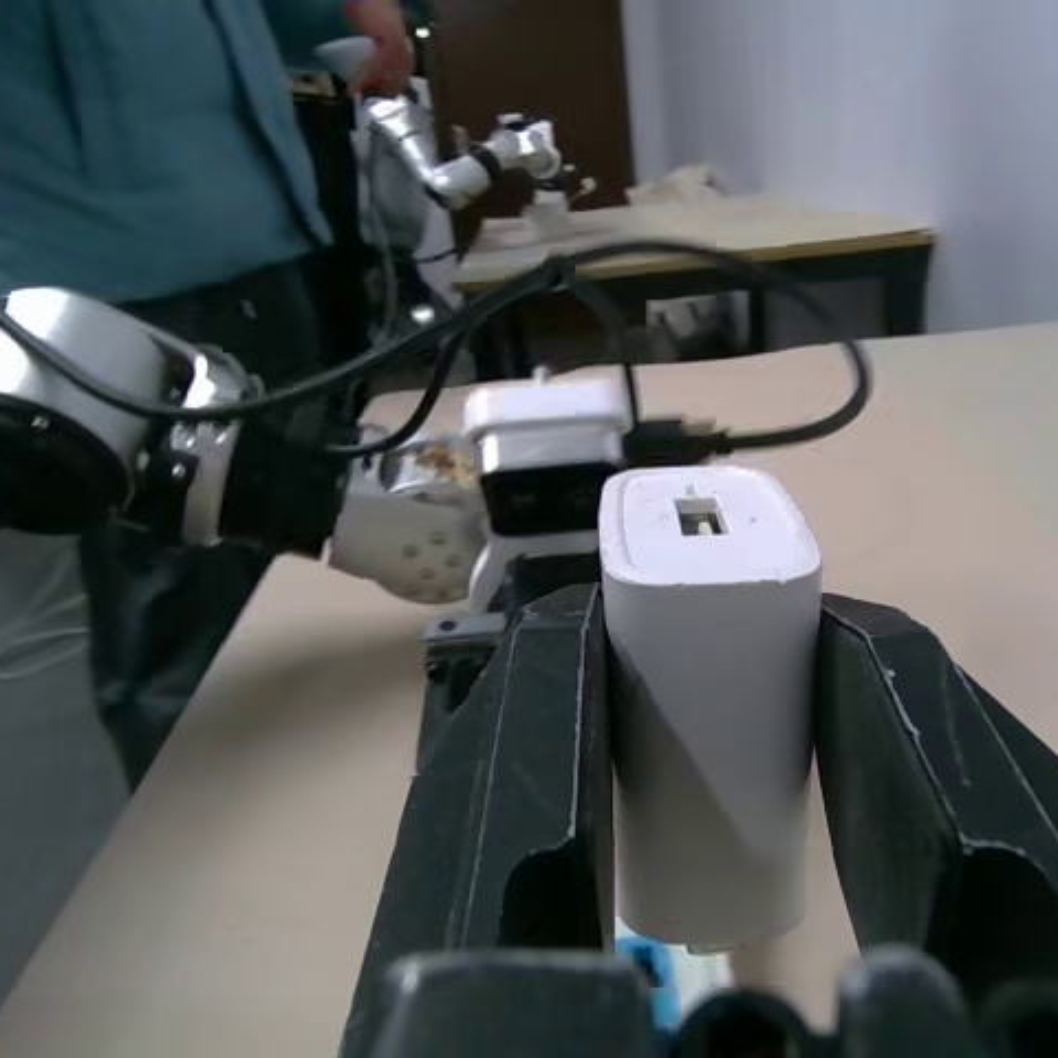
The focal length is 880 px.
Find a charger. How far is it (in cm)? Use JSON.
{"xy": [708, 660], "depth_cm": 8.5}
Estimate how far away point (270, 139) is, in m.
0.907
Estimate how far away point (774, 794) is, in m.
0.091
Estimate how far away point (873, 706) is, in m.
0.074
